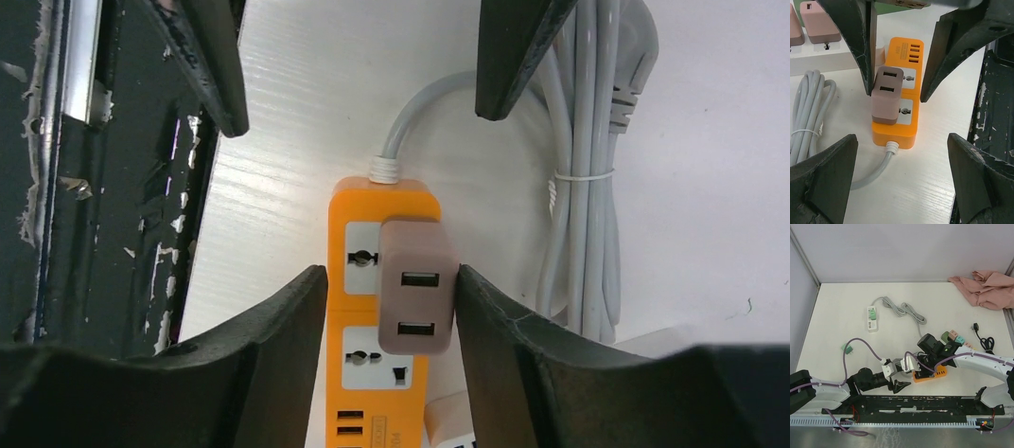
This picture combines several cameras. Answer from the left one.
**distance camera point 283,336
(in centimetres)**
About 8.7 cm.

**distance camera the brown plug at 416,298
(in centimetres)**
About 13.6 cm.

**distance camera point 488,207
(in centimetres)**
About 21.0 cm.

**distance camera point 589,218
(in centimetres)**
About 17.8 cm.

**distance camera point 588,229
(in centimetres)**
About 17.9 cm.

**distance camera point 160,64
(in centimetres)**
About 18.0 cm.

